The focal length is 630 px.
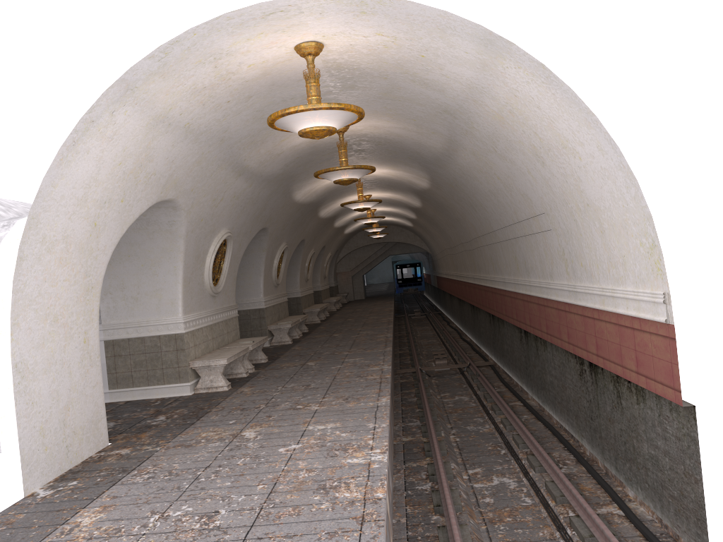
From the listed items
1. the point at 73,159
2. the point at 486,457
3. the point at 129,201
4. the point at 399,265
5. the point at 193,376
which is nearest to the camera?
the point at 73,159

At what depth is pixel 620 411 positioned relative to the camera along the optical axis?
6.93 m

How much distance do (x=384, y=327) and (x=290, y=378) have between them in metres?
7.45

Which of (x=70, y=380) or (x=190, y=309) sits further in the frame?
(x=190, y=309)

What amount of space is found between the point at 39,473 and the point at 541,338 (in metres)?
7.70

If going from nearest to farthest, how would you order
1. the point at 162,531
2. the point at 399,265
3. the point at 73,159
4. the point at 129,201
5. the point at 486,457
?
the point at 162,531
the point at 73,159
the point at 129,201
the point at 486,457
the point at 399,265

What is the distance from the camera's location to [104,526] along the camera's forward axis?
4.53m

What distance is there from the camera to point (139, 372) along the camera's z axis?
979 cm

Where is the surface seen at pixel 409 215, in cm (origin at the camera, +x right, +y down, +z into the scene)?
(193, -221, 2495)

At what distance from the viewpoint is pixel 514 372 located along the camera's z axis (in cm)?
1347

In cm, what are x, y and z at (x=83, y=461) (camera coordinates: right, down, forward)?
(-284, 195, 639)

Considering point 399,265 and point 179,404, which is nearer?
point 179,404

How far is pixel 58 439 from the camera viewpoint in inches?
237

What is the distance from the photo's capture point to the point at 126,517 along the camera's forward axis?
4673 millimetres

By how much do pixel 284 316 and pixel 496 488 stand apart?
11396mm

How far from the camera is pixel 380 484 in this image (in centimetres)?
484

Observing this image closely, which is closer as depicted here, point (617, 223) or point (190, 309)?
point (617, 223)

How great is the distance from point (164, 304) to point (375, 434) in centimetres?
484

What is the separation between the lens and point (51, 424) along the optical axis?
594cm

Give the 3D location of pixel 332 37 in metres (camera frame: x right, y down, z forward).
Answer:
(-0.29, -2.33, 6.25)

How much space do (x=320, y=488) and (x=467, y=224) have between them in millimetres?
11241

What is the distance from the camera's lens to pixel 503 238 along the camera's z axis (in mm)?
11808

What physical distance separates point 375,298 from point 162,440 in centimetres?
2925
